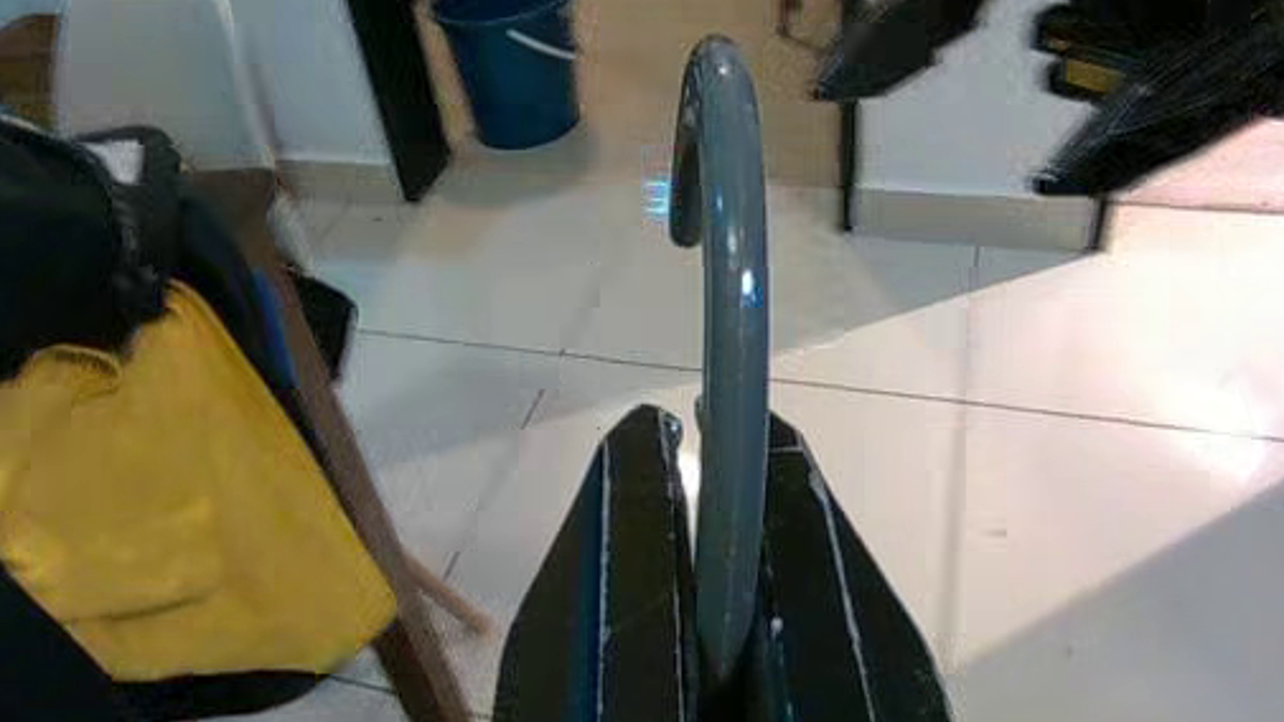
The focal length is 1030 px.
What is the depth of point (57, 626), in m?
0.358
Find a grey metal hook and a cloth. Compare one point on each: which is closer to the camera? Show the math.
Grey metal hook: pixel (715, 212), depth: about 7.4 cm
Cloth: pixel (146, 486), depth: about 42.9 cm
Depths: 7.4 < 42.9
Answer: grey metal hook
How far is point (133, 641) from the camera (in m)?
0.417
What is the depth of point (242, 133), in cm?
82.6
